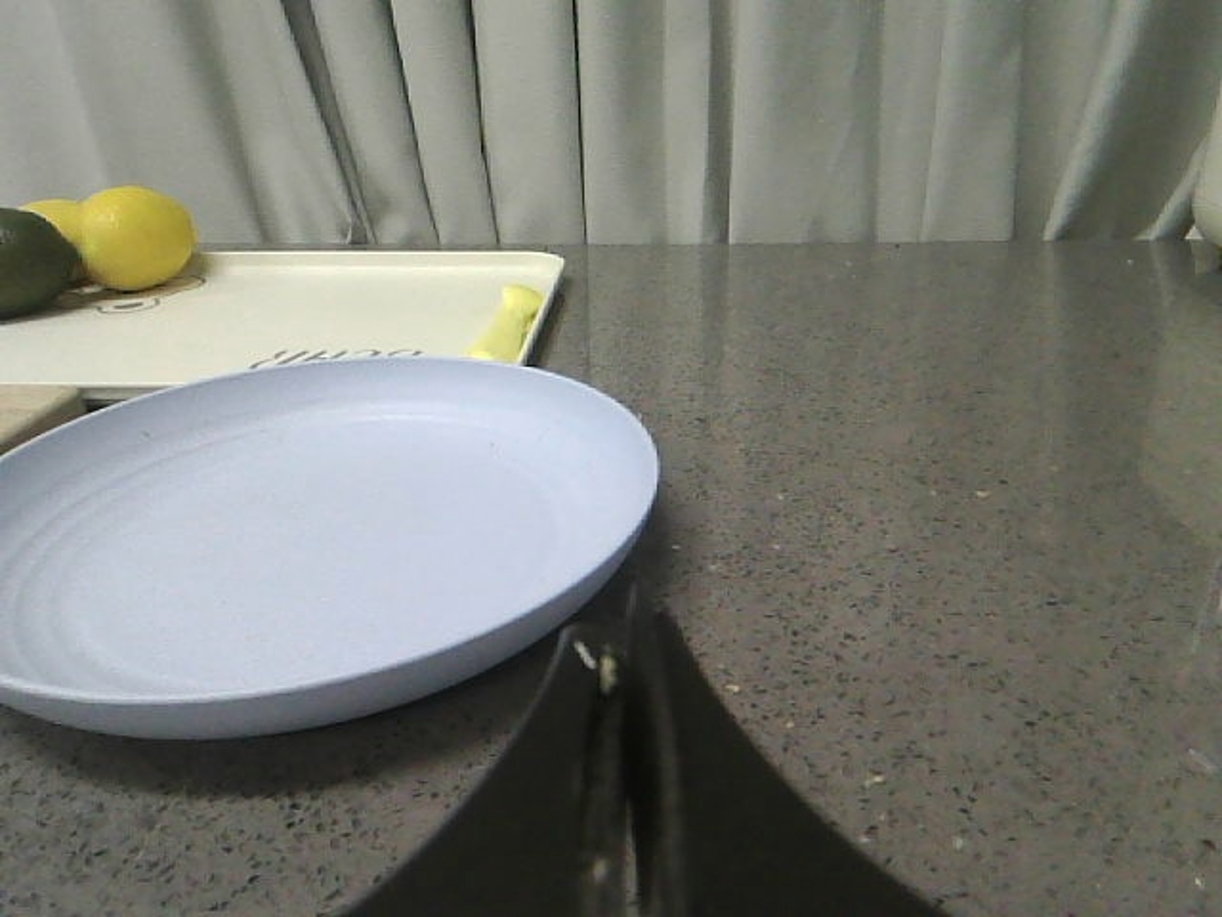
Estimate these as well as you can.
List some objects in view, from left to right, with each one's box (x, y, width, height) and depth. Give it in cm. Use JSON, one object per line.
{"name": "white curtain", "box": [0, 0, 1222, 246], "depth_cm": 73.4}
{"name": "cream cutting board", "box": [0, 250, 563, 153], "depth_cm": 58.2}
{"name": "yellow lemon", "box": [21, 199, 61, 49], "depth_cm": 58.9}
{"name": "yellow lemon", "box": [80, 185, 117, 105], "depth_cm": 59.8}
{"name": "yellow marker", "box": [468, 285, 76, 78], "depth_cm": 49.5}

